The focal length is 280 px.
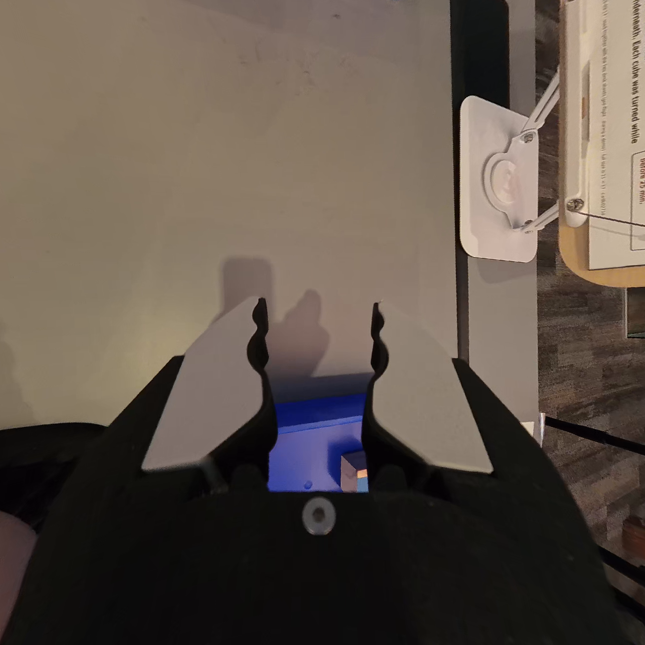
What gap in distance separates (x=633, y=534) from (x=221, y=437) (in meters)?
3.180

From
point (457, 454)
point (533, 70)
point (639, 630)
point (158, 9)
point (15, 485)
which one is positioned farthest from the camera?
point (639, 630)

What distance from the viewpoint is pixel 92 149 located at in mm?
235

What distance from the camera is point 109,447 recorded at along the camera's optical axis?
0.062 meters

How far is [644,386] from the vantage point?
2087 millimetres

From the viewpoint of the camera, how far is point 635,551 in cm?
189.0

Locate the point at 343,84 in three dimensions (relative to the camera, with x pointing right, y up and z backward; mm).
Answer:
(25, 274, -322)

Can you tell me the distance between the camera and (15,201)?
216mm

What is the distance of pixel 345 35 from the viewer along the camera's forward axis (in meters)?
0.323

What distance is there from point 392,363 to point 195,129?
0.985 ft

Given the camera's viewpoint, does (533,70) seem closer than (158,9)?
No

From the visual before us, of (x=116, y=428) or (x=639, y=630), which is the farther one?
(x=639, y=630)

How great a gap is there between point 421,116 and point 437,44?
0.105 meters

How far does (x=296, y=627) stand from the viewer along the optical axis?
37 millimetres

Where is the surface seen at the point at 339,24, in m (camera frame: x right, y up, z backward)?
(0.020, 0.340, -0.320)

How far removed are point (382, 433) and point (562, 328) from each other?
2.181m

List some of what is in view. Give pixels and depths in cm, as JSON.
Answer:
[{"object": "grey table", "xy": [170, 155], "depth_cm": 25.7}, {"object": "instruction sheet", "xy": [611, 138], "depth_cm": 24.8}, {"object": "dark strip", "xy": [479, 49], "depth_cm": 40.3}]

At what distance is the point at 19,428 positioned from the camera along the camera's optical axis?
0.702 ft
